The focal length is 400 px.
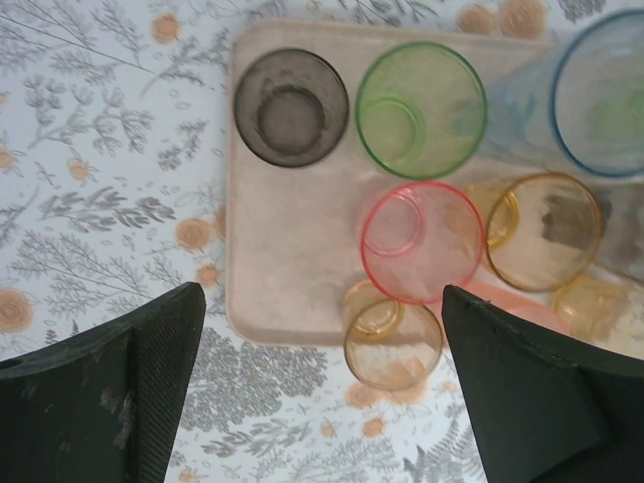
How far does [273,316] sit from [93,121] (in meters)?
0.221

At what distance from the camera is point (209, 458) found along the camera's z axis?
38.3 cm

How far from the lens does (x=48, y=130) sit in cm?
31.5

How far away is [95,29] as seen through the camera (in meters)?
0.304

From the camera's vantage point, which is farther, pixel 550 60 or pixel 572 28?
pixel 572 28

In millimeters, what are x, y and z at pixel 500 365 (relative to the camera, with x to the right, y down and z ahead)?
(46, 31, 98)

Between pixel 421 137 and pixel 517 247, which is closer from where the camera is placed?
pixel 421 137

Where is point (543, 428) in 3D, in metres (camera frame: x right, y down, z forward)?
(0.046, 0.038, 0.079)

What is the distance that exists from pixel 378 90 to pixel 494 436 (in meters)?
0.285

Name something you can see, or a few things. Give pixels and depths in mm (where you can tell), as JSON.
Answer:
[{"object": "pale pink tray", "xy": [287, 252], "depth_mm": 346}, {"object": "flowery cloth", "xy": [101, 201], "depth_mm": 329}, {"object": "green glass", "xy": [421, 111]}, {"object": "orange glass", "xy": [543, 231]}, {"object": "pink glass", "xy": [423, 242]}, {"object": "blue glass", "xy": [604, 91]}]

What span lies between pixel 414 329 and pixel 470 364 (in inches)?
10.24

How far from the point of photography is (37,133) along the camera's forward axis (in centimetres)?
31.5

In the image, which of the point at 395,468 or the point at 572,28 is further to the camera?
the point at 395,468

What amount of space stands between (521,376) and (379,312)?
0.912 feet

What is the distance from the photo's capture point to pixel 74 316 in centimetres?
34.6

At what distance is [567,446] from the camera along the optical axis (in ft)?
0.235

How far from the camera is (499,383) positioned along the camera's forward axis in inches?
3.89

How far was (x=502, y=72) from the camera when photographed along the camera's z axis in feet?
1.083
